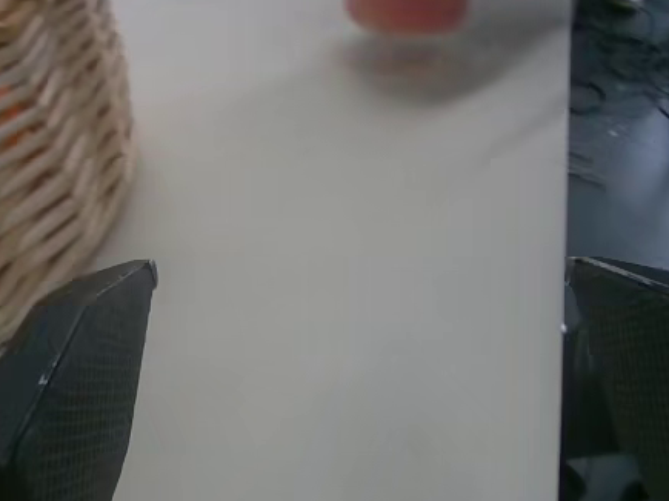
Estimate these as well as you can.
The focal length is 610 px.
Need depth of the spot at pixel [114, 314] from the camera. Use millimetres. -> 81 mm.
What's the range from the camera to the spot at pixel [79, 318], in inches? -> 2.8 in.
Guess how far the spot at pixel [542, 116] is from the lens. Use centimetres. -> 29.9 cm.
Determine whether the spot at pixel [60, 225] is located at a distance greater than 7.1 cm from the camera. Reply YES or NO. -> YES.
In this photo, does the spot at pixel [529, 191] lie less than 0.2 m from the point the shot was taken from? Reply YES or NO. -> NO.
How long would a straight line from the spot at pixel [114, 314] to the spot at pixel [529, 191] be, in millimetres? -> 213 mm.
